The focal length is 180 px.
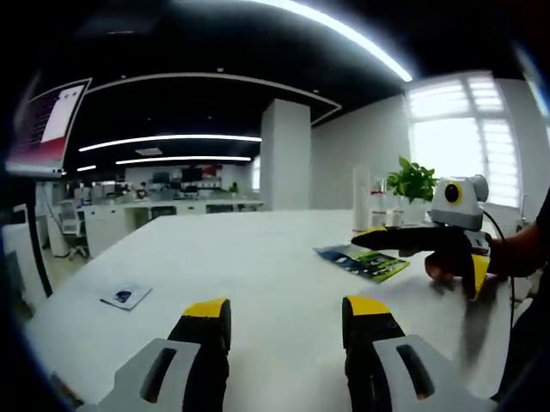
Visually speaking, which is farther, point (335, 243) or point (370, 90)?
point (370, 90)

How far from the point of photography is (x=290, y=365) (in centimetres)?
10.0

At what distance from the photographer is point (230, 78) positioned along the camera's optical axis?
2048 mm

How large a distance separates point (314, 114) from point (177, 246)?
4.043 metres

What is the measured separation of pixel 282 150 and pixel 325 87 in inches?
53.75

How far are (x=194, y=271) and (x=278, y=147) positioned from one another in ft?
9.401

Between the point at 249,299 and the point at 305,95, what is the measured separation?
3408 mm

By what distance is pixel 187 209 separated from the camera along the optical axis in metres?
2.166

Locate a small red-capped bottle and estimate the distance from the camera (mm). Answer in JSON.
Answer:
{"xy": [378, 203], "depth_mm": 360}

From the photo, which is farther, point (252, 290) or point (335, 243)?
point (335, 243)

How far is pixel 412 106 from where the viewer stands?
6.129 feet

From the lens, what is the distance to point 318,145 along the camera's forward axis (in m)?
3.992

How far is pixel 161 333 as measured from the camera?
0.111m

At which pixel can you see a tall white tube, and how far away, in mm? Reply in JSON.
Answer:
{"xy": [361, 199], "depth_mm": 398}

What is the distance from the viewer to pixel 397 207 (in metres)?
0.391

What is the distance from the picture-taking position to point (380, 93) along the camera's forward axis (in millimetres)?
2270

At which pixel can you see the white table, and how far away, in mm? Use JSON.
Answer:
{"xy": [258, 257], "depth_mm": 327}

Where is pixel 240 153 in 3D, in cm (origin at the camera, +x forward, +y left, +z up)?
(523.4, 133.3, 194.4)

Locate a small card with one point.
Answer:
(125,296)

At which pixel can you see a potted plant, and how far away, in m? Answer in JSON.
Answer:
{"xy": [412, 180], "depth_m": 0.851}

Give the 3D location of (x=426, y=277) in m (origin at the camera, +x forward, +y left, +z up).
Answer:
(0.211, -0.225, -0.096)

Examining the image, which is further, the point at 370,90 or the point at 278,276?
the point at 370,90
